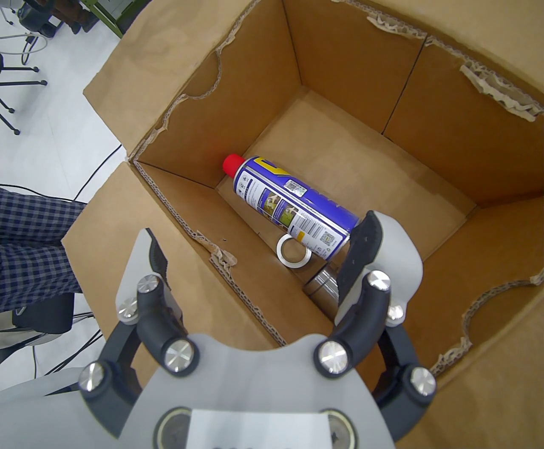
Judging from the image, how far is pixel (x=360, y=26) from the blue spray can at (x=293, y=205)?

Approximately 170 millimeters.

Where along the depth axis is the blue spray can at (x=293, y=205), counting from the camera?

Approximately 235 millimeters.

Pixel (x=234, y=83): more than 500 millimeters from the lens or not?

Nope.

